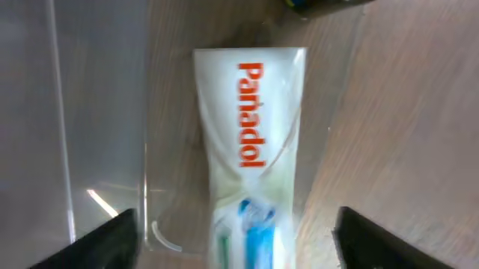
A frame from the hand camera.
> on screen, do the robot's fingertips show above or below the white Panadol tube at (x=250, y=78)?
below
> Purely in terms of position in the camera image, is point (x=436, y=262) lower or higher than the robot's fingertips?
lower
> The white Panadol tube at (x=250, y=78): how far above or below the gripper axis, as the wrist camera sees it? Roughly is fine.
5 cm up
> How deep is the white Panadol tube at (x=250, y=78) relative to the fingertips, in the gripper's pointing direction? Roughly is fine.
4 cm
